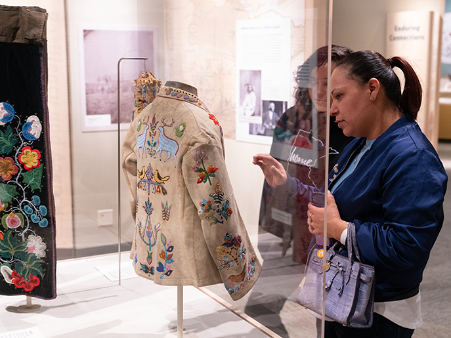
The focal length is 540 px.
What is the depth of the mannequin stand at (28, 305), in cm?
168.3
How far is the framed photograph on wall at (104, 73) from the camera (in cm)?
189.6
